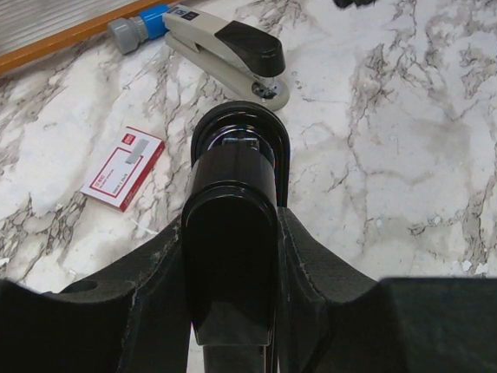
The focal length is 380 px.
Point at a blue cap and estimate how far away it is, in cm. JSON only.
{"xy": [151, 15], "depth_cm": 38.2}
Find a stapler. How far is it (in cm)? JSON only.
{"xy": [230, 48], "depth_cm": 32.2}
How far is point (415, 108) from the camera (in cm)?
34.4
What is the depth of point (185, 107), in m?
0.35
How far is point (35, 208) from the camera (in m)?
0.31
